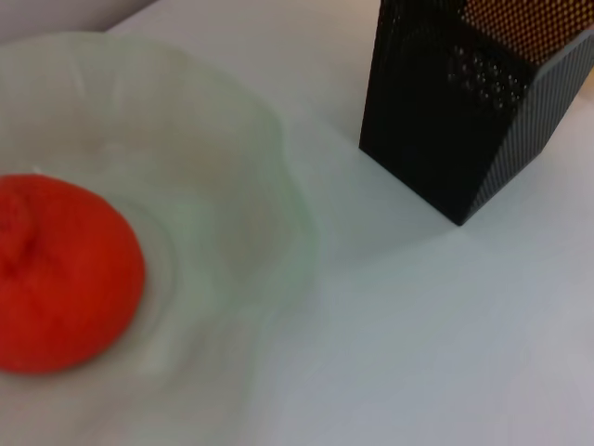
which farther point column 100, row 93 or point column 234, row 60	point column 234, row 60
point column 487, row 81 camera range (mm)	213
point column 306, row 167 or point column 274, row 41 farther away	point column 274, row 41
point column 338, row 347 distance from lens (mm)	255
